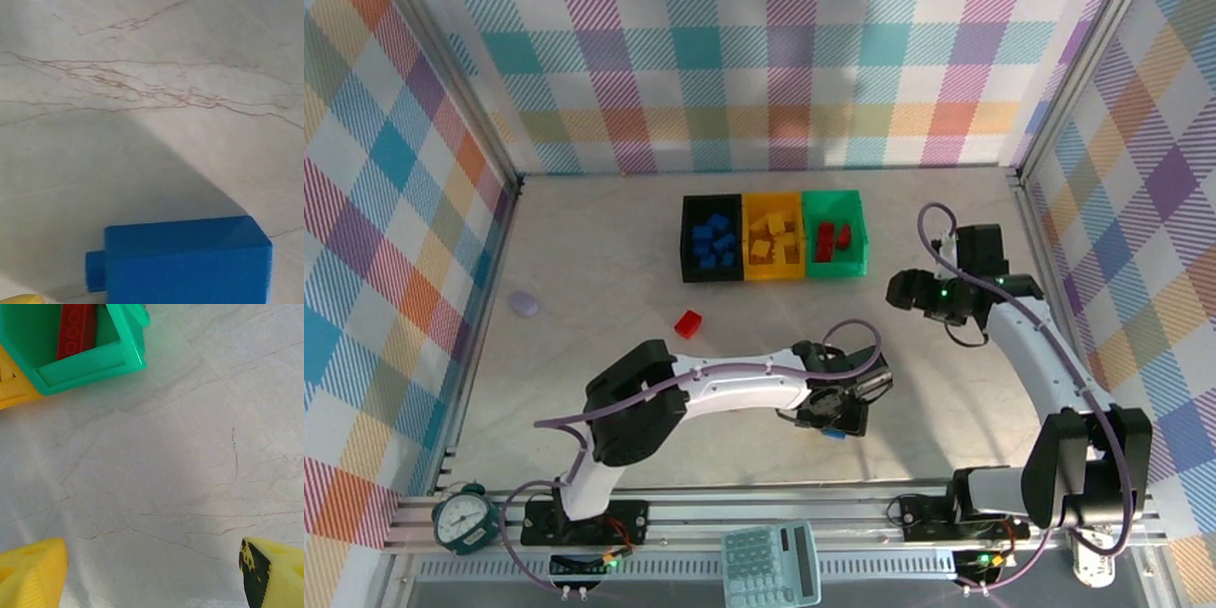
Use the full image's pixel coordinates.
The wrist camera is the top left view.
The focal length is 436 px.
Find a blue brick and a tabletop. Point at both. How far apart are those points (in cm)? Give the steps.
Blue brick: at (184, 291), depth ≈ 9.9 cm
Tabletop: at (167, 20), depth ≈ 9.6 cm
Offset in the image plane ≈ 6.1 cm
Depth offset = 9.9 - 9.6 = 0.3 cm
Straight-line distance = √(offset in the image plane² + depth offset²) = √(6.1² + 0.3²) = 6.1 cm
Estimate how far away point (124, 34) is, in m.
0.095
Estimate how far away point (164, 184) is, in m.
0.107
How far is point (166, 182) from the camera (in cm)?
10.7
